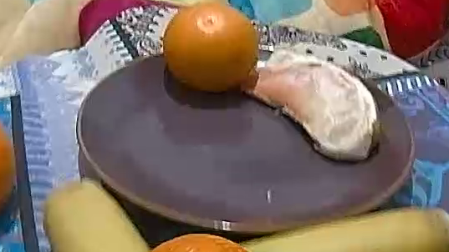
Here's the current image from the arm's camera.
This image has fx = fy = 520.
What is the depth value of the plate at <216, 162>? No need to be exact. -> About 11 in.
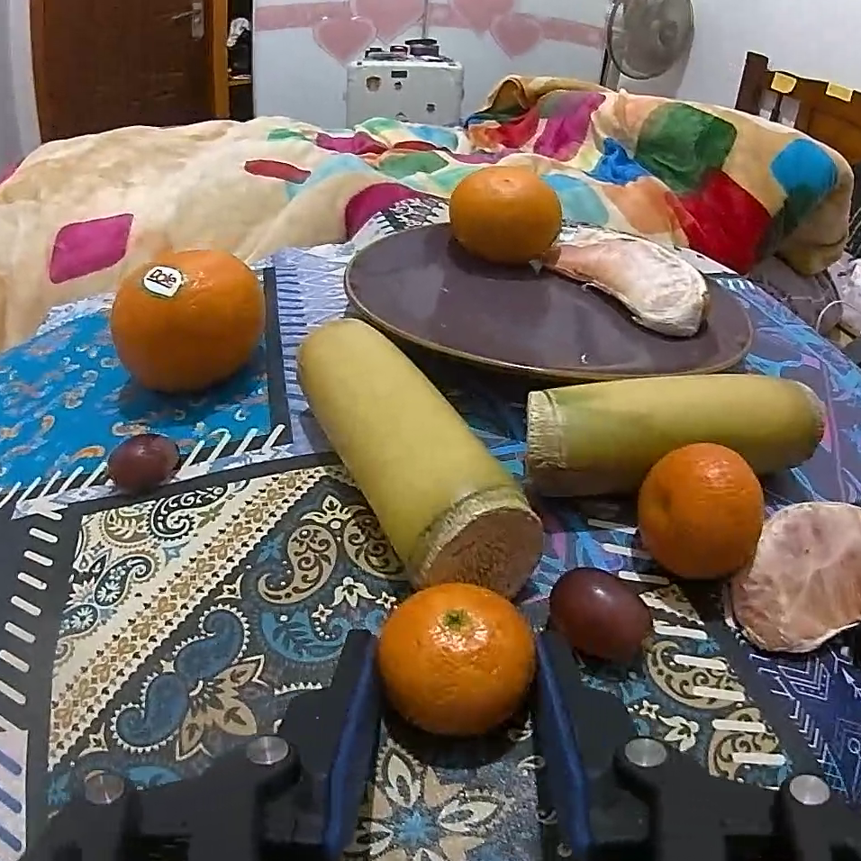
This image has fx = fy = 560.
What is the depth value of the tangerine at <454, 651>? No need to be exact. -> About 4 in.
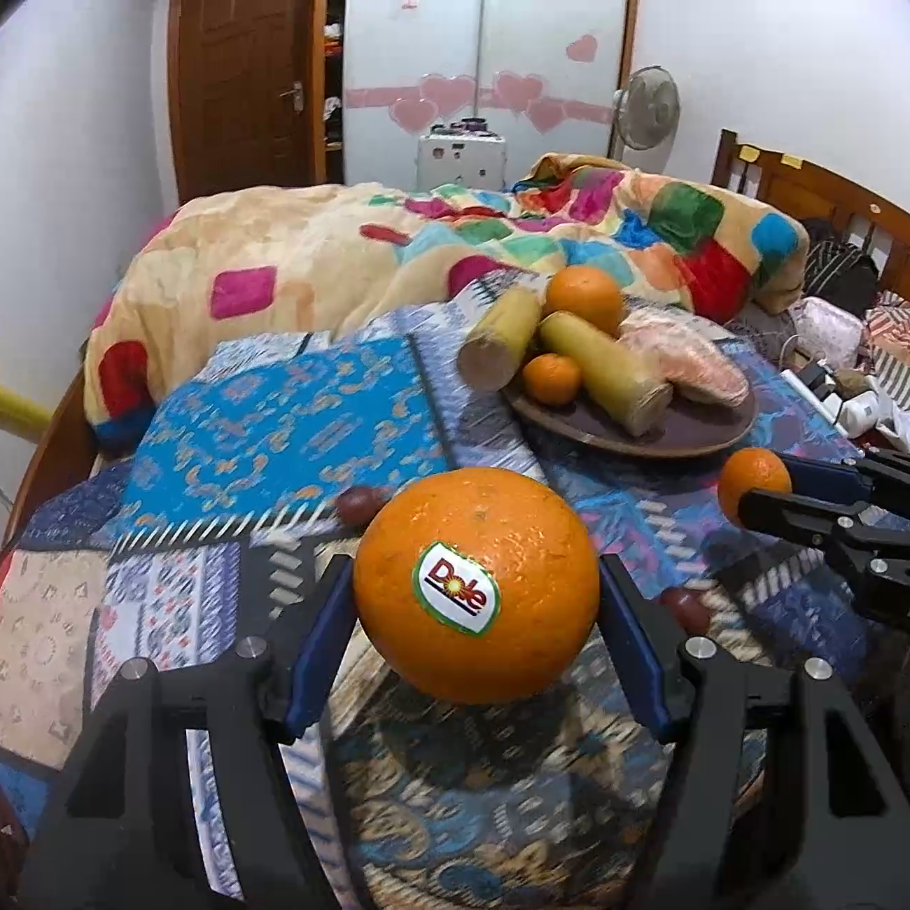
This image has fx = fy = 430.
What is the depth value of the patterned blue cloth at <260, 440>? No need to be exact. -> About 9 in.
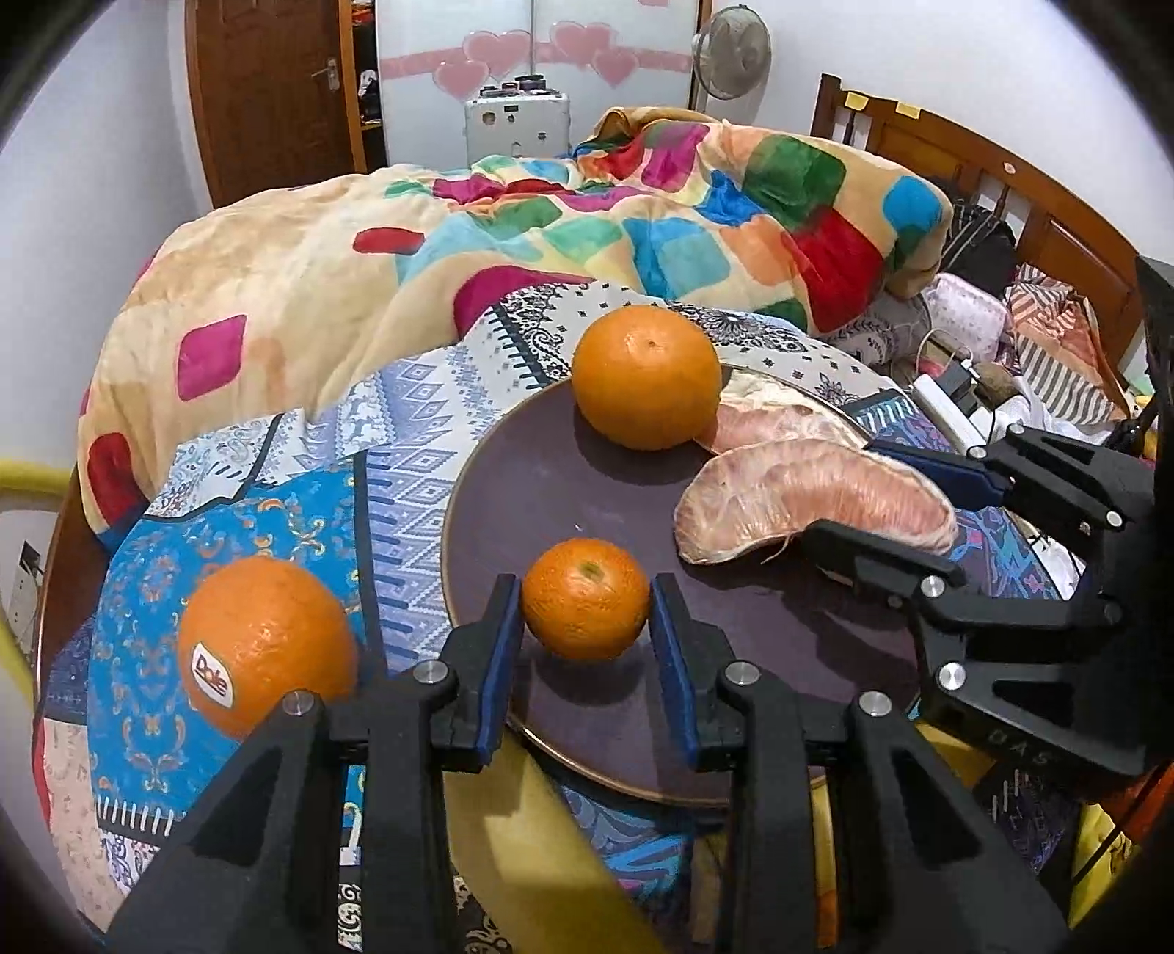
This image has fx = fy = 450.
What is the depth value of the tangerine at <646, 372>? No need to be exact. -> About 7 in.
